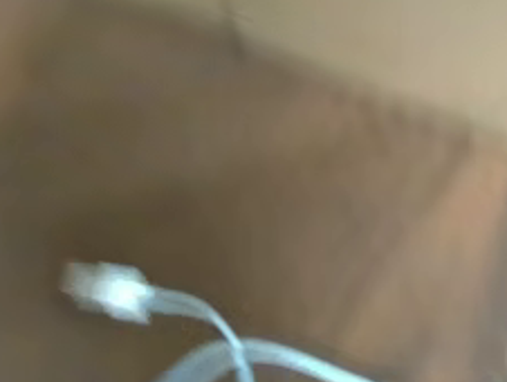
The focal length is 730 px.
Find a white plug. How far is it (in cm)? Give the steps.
Location: (108, 288)
Edge pixels: (64, 282), (150, 298)
Apparent size = √((150 - 64)² + (298 - 282)²) = 87 px
Physical size ≈ 3.5 cm
Depth = focal length × physical size / apparent size = 730 × 3.5 / 87 = 29.4 cm
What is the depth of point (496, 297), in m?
0.241
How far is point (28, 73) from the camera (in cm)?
32.8
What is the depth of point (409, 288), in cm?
24.8
